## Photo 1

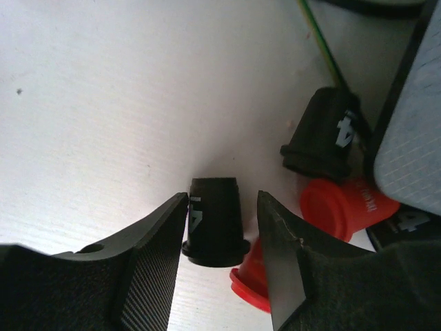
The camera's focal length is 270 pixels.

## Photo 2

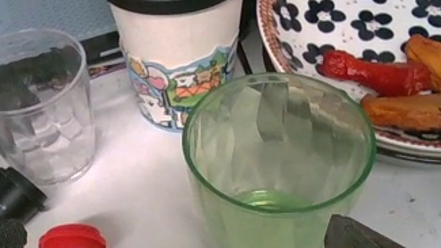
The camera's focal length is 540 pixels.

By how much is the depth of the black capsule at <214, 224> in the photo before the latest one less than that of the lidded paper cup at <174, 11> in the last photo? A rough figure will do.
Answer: 6 in
